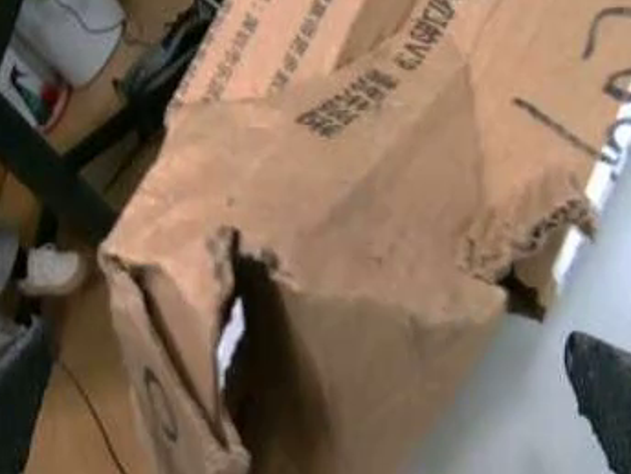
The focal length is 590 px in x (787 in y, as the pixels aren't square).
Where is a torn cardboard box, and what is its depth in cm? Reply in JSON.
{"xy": [397, 204], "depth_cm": 11.9}
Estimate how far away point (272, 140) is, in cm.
12.2
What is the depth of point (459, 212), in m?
0.13
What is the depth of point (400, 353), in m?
0.11
